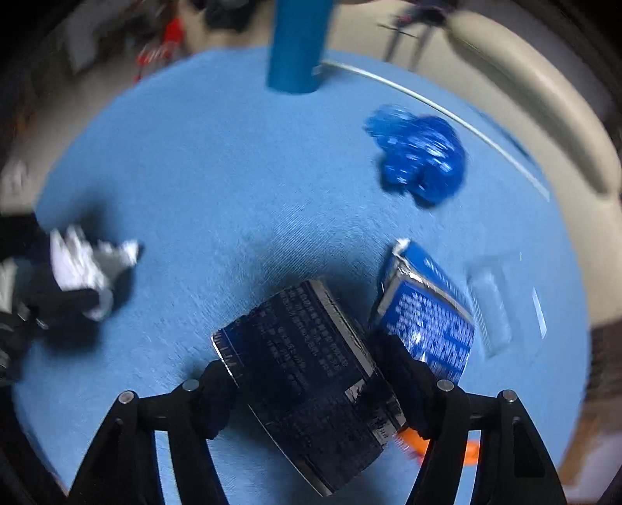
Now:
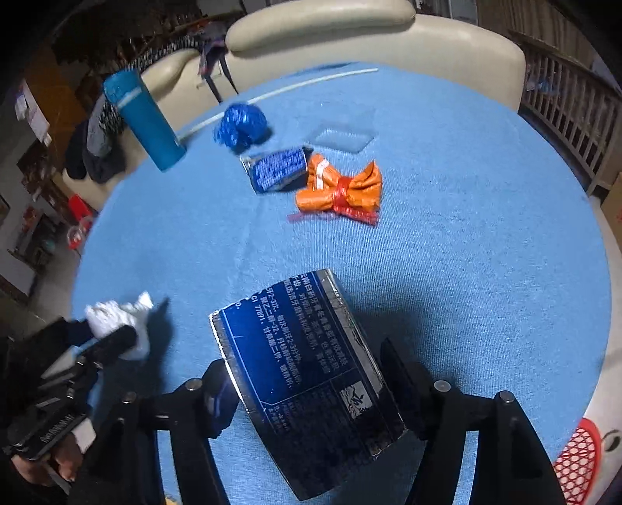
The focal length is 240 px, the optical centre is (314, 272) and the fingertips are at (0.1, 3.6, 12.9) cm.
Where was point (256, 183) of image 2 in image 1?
[388, 327]
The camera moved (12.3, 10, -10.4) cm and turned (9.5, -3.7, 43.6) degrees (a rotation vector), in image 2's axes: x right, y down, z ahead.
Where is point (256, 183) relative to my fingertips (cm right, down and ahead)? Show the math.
In image 1: (388, 327)
Lens distortion: small
Corrected for the turn = (388, 327) rotated by (-9.5, 3.7, -43.6) degrees = (440, 291)
Disparity in x = 440 − 256 = 184 px
Pixels from centre = 440 − 314 = 126 px
Depth = (focal length × move right − pixels from centre × move ahead) ÷ disparity = (240 × 12.3 − 126 × (-10.4)) ÷ 184 = (2952 − (-1310.4)) ÷ 184 = 4262.4 ÷ 184 = 23.2 cm
Right of the camera ≈ -6.1 cm
Down from the camera ≈ -9.3 cm
From the fingertips = (right, down, depth) − fingertips = (-6.1, -9.3, 23.2) − (0.1, 3.6, 12.9) = (-6.2, -12.9, 10.3) cm
Between the fingers? no
